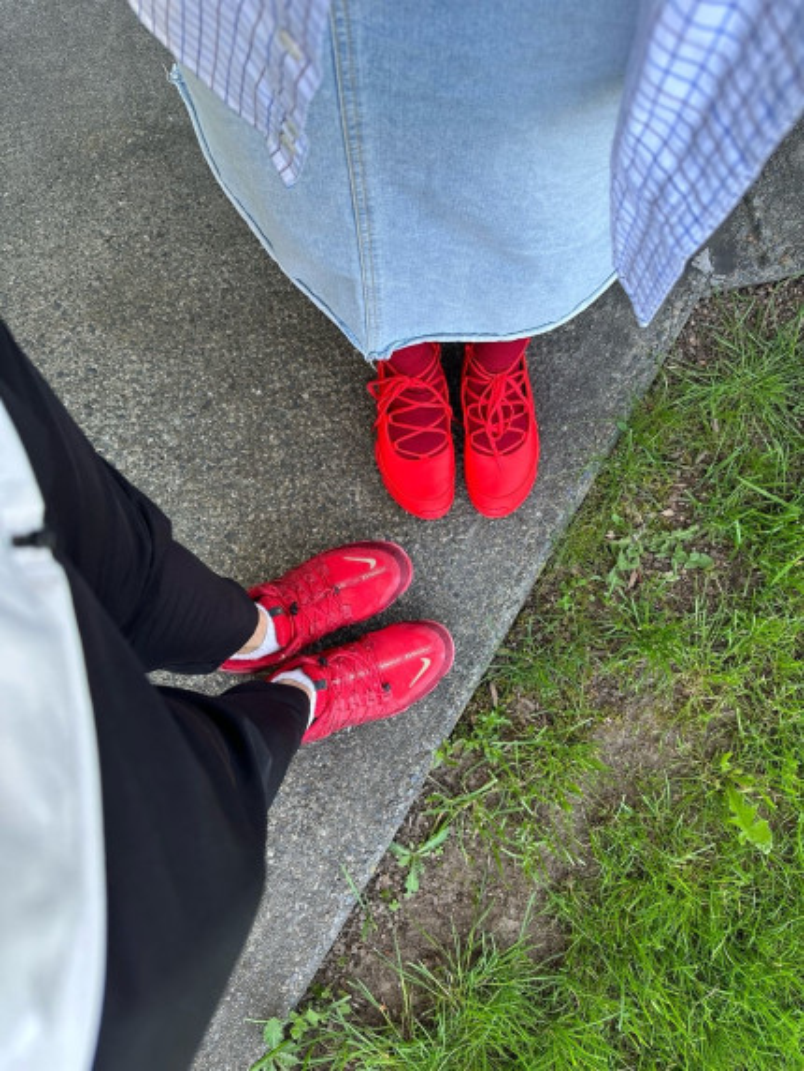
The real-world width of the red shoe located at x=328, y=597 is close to 8 cm.
